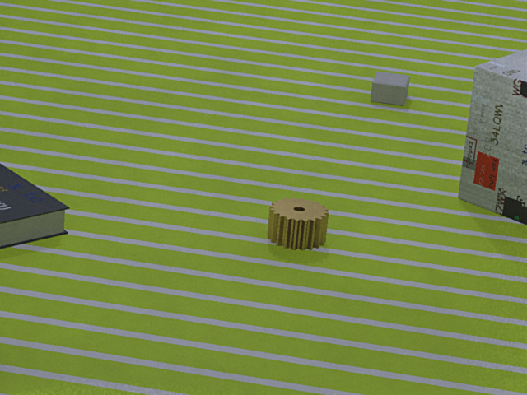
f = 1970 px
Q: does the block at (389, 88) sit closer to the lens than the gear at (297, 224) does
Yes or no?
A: no
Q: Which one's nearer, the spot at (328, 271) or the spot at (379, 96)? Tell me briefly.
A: The spot at (328, 271), it seems.
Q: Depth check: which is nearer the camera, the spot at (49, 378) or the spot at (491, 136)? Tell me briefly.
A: Closer: the spot at (49, 378)
